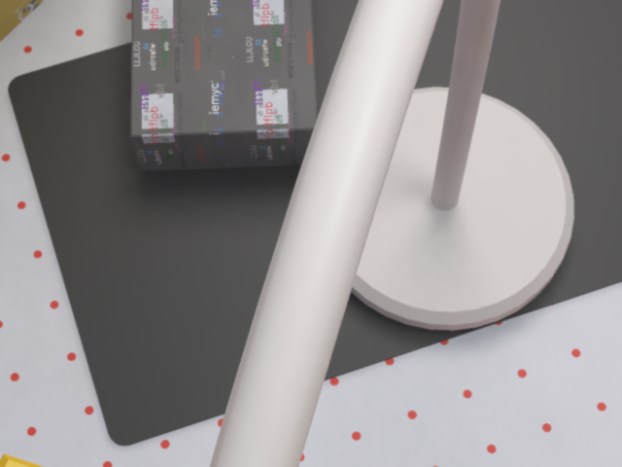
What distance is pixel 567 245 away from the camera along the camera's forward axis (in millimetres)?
704

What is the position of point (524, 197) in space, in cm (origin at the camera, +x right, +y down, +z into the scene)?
(10.8, -1.8, 71.0)

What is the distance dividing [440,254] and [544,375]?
0.079m

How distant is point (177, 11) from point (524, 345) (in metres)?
0.246

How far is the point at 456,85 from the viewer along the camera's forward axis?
1.896ft

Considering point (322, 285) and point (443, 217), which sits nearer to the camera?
point (322, 285)

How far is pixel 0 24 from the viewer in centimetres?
75.7

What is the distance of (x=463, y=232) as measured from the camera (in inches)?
27.66

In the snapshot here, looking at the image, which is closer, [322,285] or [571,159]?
[322,285]

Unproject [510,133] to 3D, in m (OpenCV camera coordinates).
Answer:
(0.103, -0.051, 0.723)

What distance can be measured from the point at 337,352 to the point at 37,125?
0.666ft

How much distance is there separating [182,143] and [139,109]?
0.027 meters

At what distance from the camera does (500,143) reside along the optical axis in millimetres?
721

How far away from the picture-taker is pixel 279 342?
228 mm

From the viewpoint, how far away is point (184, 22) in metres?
0.723

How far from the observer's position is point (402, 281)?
692 millimetres

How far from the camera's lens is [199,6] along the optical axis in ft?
2.384

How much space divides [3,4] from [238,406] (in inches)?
22.03

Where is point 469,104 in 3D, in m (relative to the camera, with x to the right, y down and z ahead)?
(0.067, -0.054, 0.592)

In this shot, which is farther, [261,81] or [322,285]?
[261,81]

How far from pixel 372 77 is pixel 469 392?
471mm
